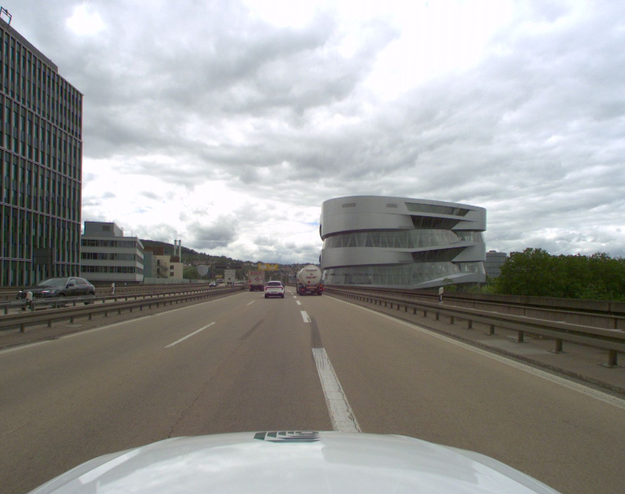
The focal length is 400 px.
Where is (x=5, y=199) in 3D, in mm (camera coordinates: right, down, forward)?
(-48734, -7329, 59931)

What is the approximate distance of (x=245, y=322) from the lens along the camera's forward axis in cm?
1487

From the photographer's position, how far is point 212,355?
26.6 ft

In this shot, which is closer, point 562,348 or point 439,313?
point 562,348

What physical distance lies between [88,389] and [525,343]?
901 centimetres

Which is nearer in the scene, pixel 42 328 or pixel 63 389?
pixel 63 389

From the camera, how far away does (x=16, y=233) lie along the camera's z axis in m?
61.3

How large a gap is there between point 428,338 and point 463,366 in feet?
11.4

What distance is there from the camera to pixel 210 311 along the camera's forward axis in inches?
820

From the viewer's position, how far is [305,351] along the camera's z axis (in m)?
8.64

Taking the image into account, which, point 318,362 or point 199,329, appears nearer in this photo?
point 318,362

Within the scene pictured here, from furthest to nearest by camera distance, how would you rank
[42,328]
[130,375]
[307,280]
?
1. [307,280]
2. [42,328]
3. [130,375]

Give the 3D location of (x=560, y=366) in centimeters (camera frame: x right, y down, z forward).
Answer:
(410, 200, 685)

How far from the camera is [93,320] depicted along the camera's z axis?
14.7 meters

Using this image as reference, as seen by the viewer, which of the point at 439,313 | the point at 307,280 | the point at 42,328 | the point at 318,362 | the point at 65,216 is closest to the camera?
the point at 318,362

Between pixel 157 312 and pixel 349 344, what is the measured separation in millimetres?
13784

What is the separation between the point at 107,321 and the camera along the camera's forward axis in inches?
569

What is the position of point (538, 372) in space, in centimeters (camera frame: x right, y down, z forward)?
(371, 207, 675)

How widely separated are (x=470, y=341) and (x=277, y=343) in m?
4.84

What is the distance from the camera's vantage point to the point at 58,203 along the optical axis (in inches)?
2869

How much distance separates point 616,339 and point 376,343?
4659 mm

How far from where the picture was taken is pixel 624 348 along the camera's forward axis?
6.27 m

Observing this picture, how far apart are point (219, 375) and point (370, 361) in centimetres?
299
